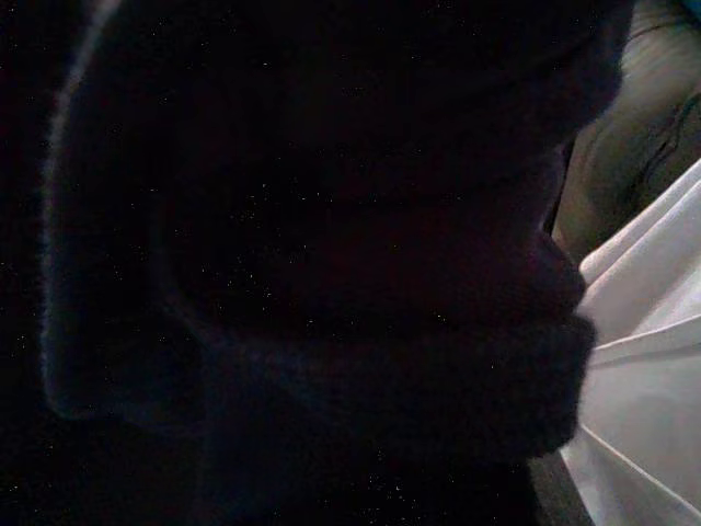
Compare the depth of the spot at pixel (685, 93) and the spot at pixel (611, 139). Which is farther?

spot at pixel (611, 139)

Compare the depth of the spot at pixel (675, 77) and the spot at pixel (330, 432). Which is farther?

spot at pixel (675, 77)

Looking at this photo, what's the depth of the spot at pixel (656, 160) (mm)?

436

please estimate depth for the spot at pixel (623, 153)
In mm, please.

468

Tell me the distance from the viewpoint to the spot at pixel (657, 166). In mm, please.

436

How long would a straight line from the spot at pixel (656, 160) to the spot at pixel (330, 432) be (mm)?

501

